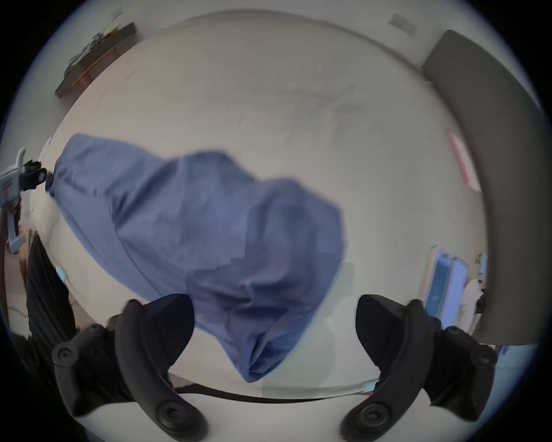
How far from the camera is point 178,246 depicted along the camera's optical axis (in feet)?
0.516

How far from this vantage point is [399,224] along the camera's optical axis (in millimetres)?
186

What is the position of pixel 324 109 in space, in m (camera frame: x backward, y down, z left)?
(-0.209, -0.174, -0.076)

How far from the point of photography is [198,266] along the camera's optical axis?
15.5 cm

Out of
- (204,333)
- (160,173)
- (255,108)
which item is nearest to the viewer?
(204,333)

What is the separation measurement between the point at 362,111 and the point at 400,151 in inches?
3.77

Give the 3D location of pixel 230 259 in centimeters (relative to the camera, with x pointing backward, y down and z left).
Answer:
(-16.1, 4.0, 4.7)

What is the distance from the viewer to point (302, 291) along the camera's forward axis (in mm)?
160

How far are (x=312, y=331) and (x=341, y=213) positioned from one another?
0.140 m

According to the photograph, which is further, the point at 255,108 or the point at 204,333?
the point at 255,108

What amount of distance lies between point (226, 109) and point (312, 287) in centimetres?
25.9

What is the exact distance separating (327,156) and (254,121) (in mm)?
107

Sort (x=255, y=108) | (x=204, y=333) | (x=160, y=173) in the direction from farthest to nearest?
(x=255, y=108) > (x=160, y=173) > (x=204, y=333)

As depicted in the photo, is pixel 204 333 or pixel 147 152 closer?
pixel 204 333

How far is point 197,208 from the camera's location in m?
0.165

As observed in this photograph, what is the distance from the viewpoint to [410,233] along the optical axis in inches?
7.33

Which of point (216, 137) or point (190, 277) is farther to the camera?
point (216, 137)

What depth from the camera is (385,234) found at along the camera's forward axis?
0.595ft

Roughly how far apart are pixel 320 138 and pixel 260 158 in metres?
0.087

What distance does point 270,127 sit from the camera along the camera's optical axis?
0.192 m

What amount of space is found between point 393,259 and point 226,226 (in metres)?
0.212

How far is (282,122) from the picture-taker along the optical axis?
195 millimetres

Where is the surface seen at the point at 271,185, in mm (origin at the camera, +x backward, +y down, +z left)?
(-177, -40, 5)
